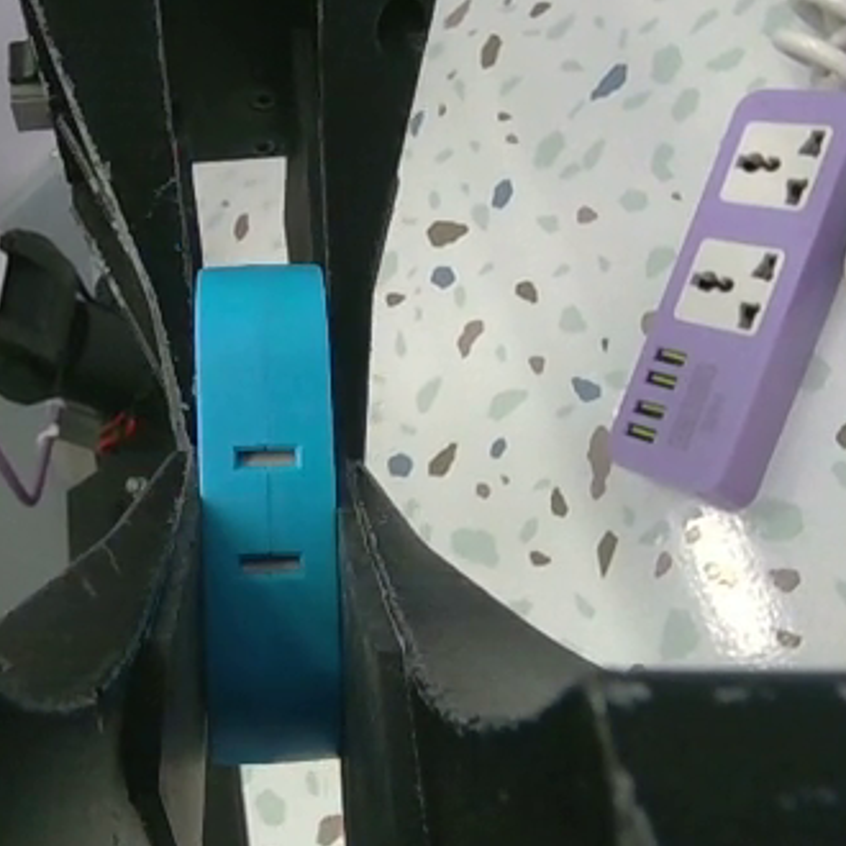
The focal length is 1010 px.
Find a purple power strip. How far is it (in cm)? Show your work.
Location: (790, 188)
Edges: (676, 485), (827, 93)
Size in pixels = √((827 − 676)² + (485 − 93)²) = 420 px
Actual size ≈ 15.6 cm
Depth = focal length × actual size ÷ size in pixels = 1010 × 15.6 ÷ 420 = 37.5 cm
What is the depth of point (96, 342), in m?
0.62
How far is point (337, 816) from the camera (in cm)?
46.1
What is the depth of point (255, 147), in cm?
20.5
